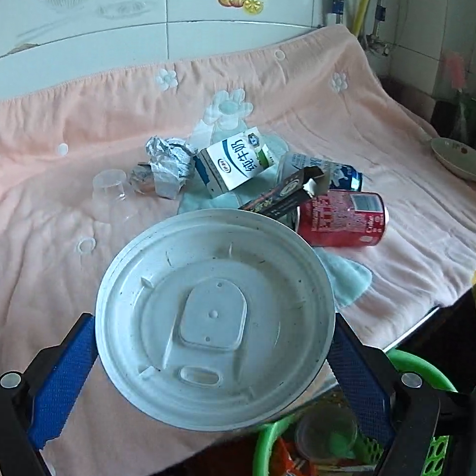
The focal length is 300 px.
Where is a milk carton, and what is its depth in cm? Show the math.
Position in the image: (234, 164)
Edges: (222, 140), (242, 184)
Apparent span = sqrt((242 - 222)^2 + (184 - 140)^2) = 48 px
Physical span: about 6.4 cm
Distance = focal length * physical span / apparent span = 300 * 6.4 / 48 = 40.0 cm
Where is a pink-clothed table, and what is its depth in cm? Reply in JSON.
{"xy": [21, 260], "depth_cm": 31.6}
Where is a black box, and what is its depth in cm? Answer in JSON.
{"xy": [283, 196], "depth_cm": 29.7}
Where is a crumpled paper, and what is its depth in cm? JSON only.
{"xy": [167, 161], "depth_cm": 36.1}
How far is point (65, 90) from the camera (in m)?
0.424
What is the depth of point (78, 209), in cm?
38.9
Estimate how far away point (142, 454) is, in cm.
16.7
